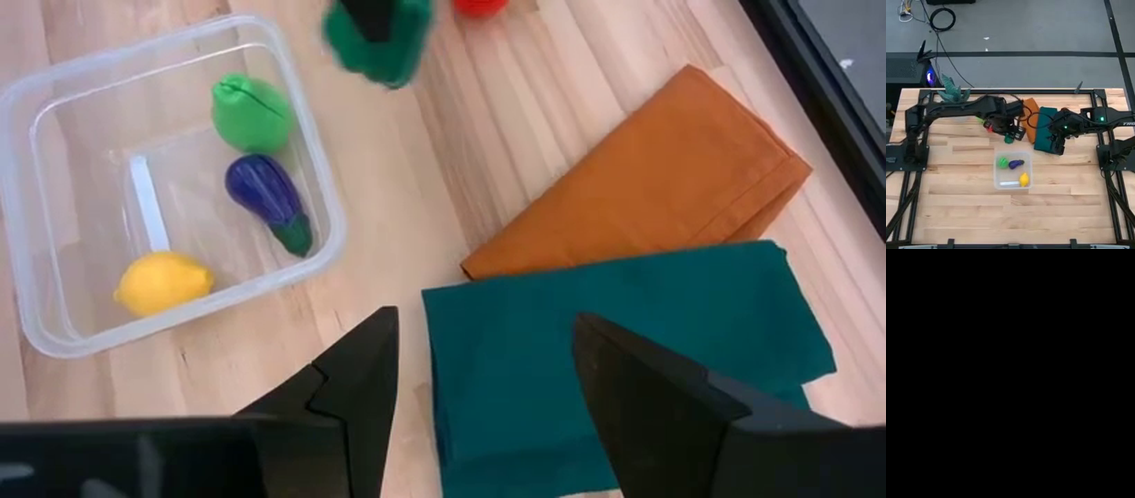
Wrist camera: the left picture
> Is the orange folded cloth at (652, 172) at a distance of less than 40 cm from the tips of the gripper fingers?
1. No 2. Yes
2.
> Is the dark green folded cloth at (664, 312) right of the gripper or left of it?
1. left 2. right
2.
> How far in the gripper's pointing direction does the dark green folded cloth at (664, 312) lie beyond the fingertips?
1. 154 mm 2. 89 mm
1.
